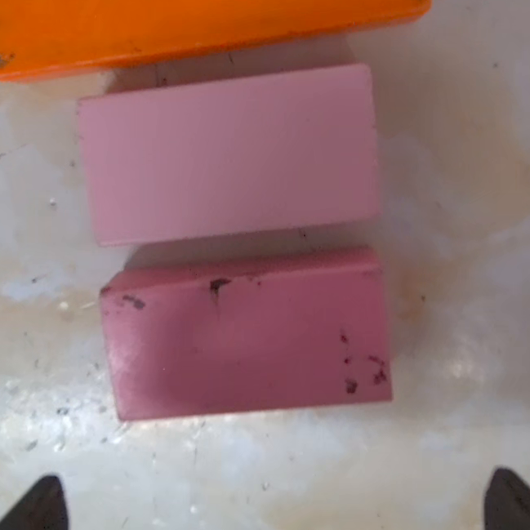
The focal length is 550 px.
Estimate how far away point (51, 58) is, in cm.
11.2
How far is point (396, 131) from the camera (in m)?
0.125
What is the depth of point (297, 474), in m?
0.137
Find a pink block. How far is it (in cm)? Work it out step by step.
Location: (230, 337)
Endpoints: (107, 349), (387, 323)
Apparent size = sqrt((387 - 107)^2 + (349 - 323)^2) = 281 px
Actual size ≈ 6.0 cm
Distance = focal length * actual size / apparent size = 550 * 6.0 / 281 = 11.7 cm
